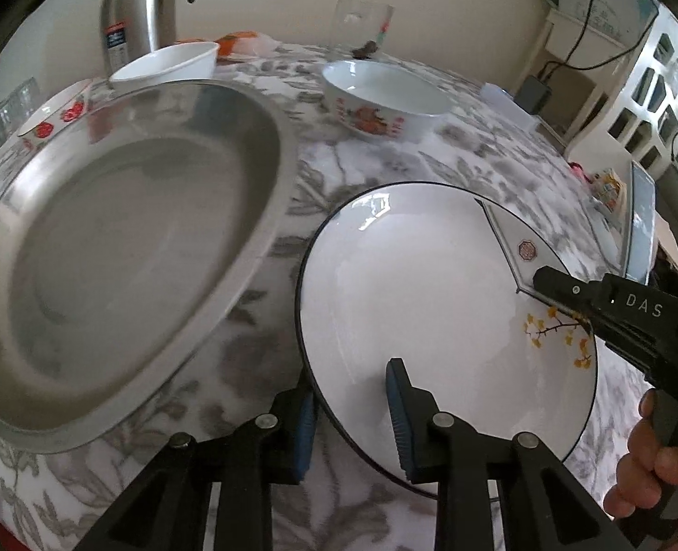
1. Tell me if the spot at pixel (178, 256) is beyond 8cm from the camera. (yes/no)
Yes.
2. The spot at pixel (411, 257) closer than 20cm to the lens? (yes/no)
Yes.
3. Say which is more distant from the camera: the spot at pixel (454, 241) or the spot at pixel (392, 314).
The spot at pixel (454, 241).
4. Need depth of the spot at pixel (189, 393) from the camera.
11.4cm.
5. How much distance separates the camera from the spot at pixel (592, 308)?
11.3cm.
